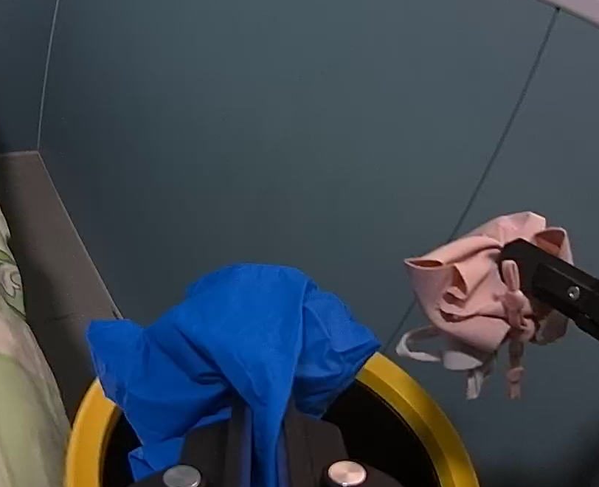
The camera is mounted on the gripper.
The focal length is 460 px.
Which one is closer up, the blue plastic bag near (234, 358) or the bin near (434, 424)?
the blue plastic bag
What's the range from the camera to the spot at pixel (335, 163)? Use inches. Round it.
about 19in
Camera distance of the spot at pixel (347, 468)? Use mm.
about 78mm
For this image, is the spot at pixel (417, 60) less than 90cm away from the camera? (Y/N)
Y
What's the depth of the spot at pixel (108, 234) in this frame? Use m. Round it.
about 0.99m
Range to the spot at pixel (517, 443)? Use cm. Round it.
about 35cm
